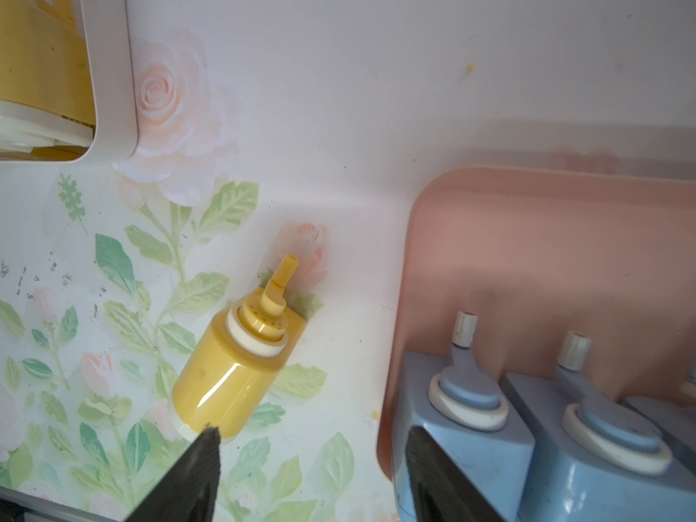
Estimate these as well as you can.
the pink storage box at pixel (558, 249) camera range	19.5 cm
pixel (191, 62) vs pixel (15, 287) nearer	Pixel (191, 62)
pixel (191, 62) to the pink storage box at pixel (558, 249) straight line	26.6 cm
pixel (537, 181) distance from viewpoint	19.0 cm
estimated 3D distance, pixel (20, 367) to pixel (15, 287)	7.9 cm
